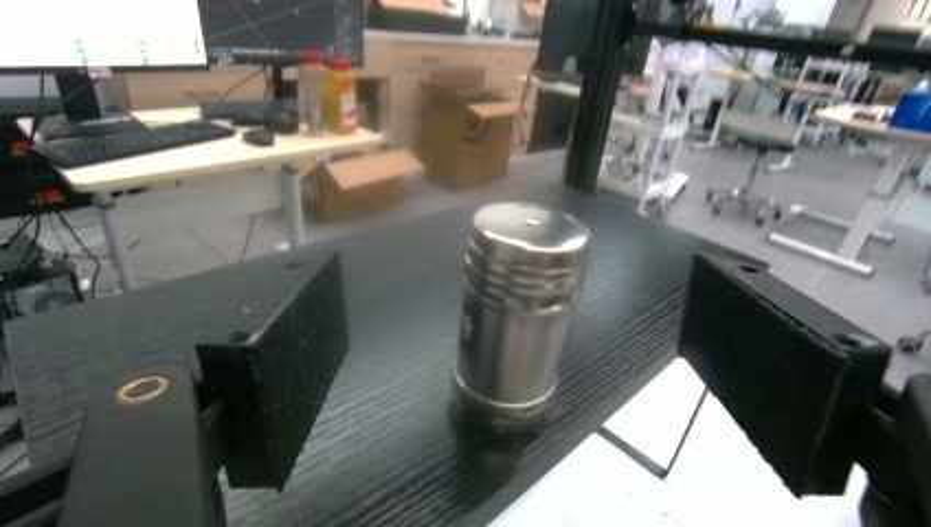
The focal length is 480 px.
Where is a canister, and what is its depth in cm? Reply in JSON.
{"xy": [519, 315], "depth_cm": 15.5}
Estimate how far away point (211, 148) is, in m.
1.231
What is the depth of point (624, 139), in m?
2.981
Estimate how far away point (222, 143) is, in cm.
127.8
